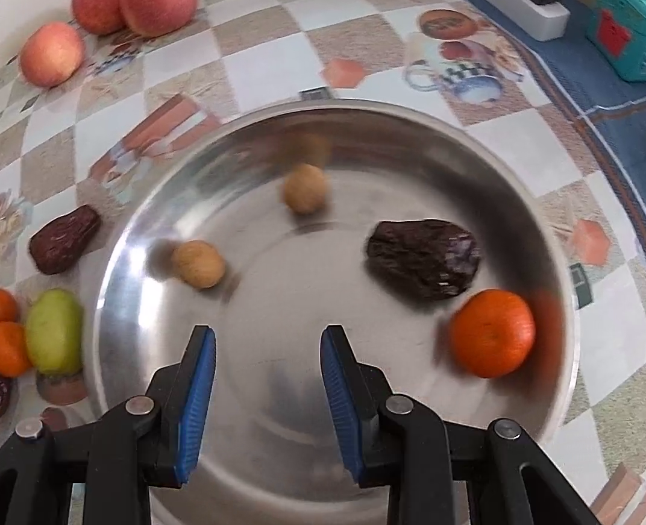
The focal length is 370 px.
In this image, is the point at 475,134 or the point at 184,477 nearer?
the point at 184,477

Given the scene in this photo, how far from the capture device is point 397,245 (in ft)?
0.564

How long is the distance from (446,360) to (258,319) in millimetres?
98

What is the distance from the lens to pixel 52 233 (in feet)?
0.600

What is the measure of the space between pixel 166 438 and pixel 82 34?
45.4 centimetres

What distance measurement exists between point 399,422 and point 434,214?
141 millimetres

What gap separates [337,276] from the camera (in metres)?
0.191

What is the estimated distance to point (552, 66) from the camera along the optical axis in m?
0.222

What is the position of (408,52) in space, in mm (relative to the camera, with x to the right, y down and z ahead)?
(68, -151, 235)

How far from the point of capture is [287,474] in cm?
15.7

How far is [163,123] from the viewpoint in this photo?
230mm

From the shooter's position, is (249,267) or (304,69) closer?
(249,267)

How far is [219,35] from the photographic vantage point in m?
0.259

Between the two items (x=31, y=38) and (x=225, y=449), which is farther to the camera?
(x=31, y=38)

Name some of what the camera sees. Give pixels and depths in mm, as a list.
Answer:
- steel pan [509,229]: 171 mm
- orange [493,332]: 144 mm
- dark wrinkled date [424,258]: 163 mm

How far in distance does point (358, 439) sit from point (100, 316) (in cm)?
14.5

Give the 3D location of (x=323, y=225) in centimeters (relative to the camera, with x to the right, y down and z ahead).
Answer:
(0.1, -2.0, 20.0)

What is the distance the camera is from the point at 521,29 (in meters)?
0.257
